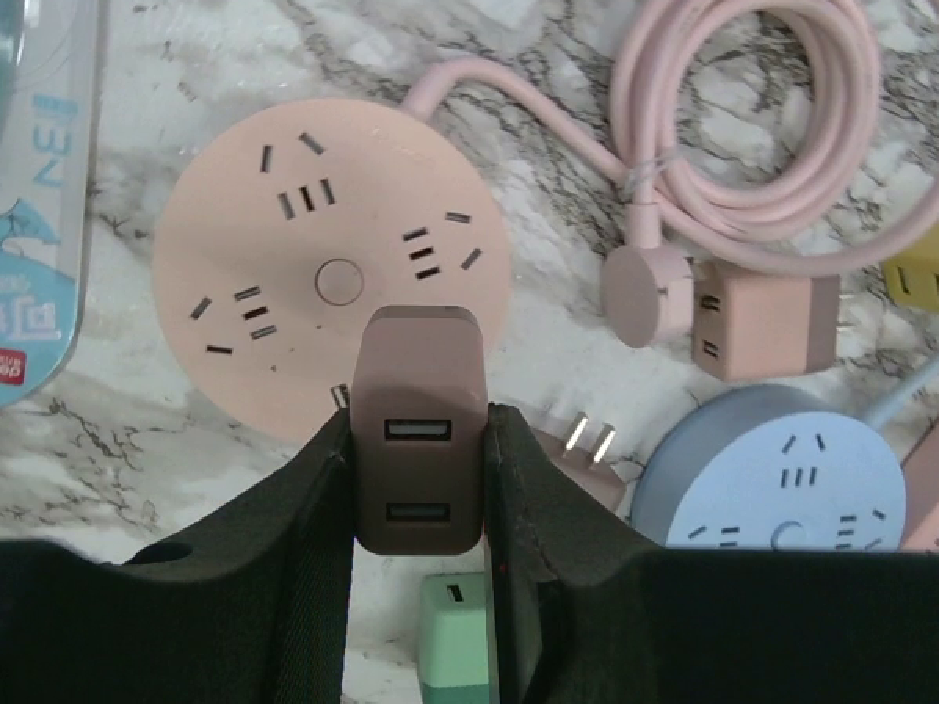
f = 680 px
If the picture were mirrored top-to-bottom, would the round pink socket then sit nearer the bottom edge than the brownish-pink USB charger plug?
Yes
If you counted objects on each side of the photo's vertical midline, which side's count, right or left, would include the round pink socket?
Left
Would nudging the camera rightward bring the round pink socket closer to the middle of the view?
No
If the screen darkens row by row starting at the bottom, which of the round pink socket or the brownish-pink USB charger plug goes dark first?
The brownish-pink USB charger plug
